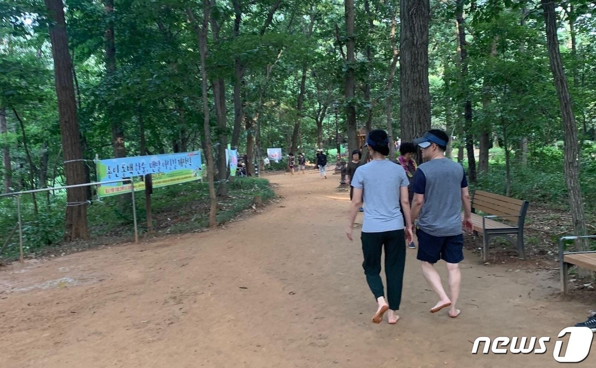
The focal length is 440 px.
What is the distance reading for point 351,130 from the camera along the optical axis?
17.9m

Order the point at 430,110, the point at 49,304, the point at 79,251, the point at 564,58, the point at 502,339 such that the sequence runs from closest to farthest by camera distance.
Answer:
1. the point at 502,339
2. the point at 49,304
3. the point at 430,110
4. the point at 79,251
5. the point at 564,58

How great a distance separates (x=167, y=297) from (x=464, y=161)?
26.0m

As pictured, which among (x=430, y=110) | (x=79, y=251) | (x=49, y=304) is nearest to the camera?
(x=49, y=304)

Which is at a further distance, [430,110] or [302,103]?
[302,103]

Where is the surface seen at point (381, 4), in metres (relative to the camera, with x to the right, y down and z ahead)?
(3.72, -7.99, 19.83)

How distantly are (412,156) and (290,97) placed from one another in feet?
80.9

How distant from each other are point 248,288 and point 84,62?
18352 mm

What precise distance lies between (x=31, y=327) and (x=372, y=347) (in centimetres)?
388

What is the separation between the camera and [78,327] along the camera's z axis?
4973 millimetres

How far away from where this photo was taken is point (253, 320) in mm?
4855

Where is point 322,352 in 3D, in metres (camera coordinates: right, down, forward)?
(0.22, 1.50, 3.96)

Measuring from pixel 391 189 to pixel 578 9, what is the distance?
14.8 feet

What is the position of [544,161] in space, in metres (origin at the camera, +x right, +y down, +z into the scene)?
(9.75, -0.88, 17.55)

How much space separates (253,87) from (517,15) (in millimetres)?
13527

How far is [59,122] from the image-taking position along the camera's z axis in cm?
1065

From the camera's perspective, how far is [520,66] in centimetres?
1021

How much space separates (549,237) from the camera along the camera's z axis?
26.5 ft

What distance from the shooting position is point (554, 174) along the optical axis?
15422mm

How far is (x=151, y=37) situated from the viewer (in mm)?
13000

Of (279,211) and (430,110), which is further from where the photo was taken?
(279,211)

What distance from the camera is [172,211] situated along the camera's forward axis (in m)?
13.8

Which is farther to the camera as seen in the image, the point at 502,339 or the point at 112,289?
the point at 112,289
